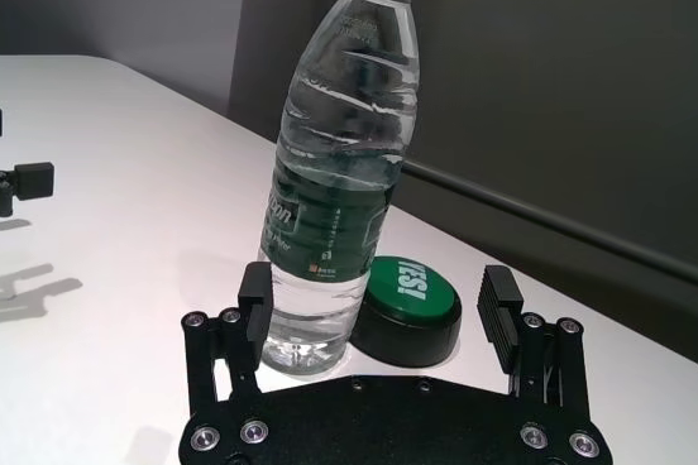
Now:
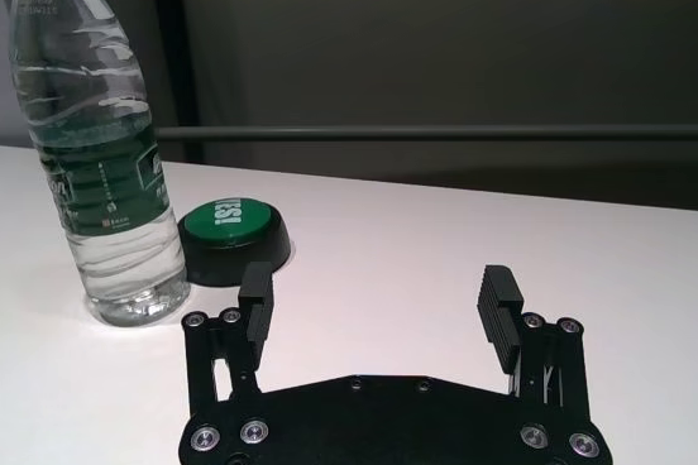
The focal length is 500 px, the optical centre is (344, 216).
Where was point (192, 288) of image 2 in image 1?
[347, 349]
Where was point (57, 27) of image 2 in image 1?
[367, 56]
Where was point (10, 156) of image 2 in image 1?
[185, 114]
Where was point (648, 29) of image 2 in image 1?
out of view
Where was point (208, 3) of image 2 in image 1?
hidden
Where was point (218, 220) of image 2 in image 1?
[401, 288]
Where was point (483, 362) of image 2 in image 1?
out of view
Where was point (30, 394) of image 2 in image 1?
[170, 414]
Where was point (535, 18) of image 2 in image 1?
out of view
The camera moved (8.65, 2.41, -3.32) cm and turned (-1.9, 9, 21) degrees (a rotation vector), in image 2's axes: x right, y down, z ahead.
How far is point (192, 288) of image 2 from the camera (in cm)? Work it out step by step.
Same point in image 1: (347, 349)
Lens distortion: small
Without the rotation = (347, 349) rotated by (1.9, -9, -21) degrees = (315, 337)
Disparity in x = 315 - 192 = 123 px
Pixels from centre = 315 - 344 = -29 px
Depth = (focal length × move right - pixels from centre × move ahead) / disparity = (500 × 8.65 - (-29) × (-3.32)) / 123 = (4325 - 96.28) / 123 = 4228.72 / 123 = 34.4 cm
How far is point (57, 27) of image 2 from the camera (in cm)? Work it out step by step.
Same point in image 1: (367, 56)
Lens distortion: small
Without the rotation = (367, 56) rotated by (1.9, -9, -21) degrees = (226, 52)
Disparity in x = 226 - 57 = 169 px
Pixels from centre = 226 - 344 = -118 px
Depth = (focal length × move right - pixels from centre × move ahead) / disparity = (500 × 8.65 - (-118) × (-3.32)) / 169 = (4325 - 391.76) / 169 = 3933.24 / 169 = 23.3 cm
